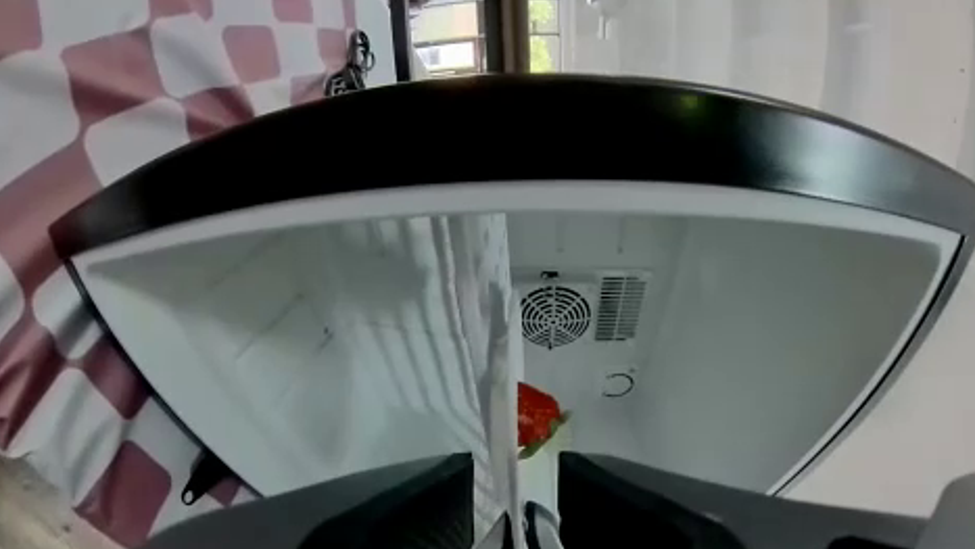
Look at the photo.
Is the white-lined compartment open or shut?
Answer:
The compartment is open, with its inside in view.
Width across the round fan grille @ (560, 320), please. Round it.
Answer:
7 centimeters
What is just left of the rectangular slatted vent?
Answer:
A round fan grille
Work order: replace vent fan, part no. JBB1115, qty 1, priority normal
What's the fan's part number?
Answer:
JBB1115
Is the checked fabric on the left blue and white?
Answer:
No, the checked fabric is dark red and white.
